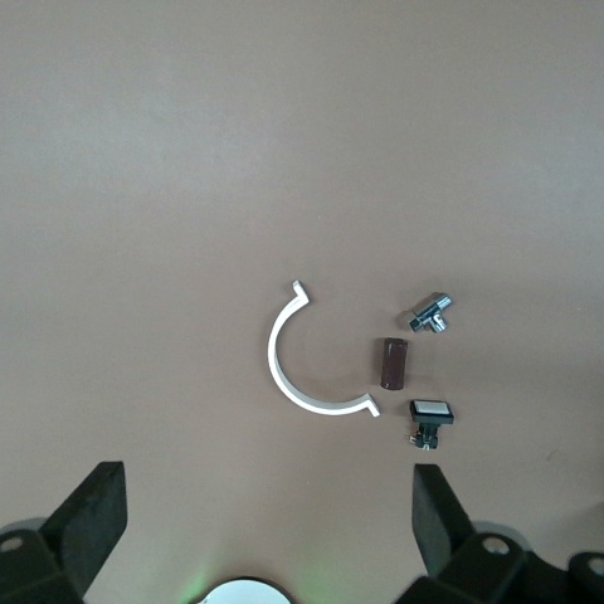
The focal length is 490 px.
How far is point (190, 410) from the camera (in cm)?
65.5
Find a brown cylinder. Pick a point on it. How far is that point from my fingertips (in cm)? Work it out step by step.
Where the fingertips would meet: at (269, 491), depth ≈ 16.4 cm
Brown cylinder: at (394, 346), depth ≈ 60.0 cm
Ahead = object depth - fingertip depth = 60.0 - 16.4 = 43.6 cm
Right of the fingertips ≈ 12.7 cm
Down from the fingertips ≈ -1.4 cm
Distance = sqrt(ahead^2 + right^2 + down^2) = sqrt(43.6^2 + 12.7^2 + (-1.4)^2) = 45.4 cm
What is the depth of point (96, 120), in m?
0.584
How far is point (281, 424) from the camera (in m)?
0.654
